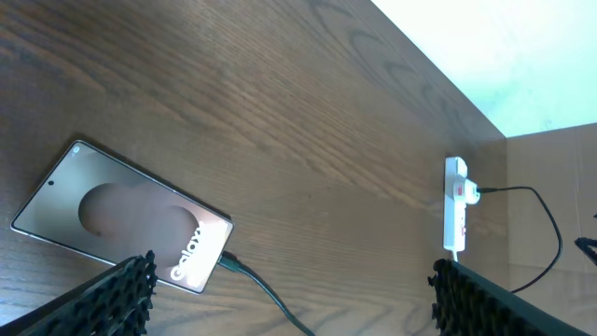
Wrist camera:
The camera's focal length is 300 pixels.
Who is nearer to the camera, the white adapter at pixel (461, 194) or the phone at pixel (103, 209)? The phone.
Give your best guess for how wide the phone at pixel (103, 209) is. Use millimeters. 80 millimeters.
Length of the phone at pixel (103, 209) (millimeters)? 162 millimeters.
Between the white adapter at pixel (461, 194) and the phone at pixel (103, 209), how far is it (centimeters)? 64.0 centimeters.
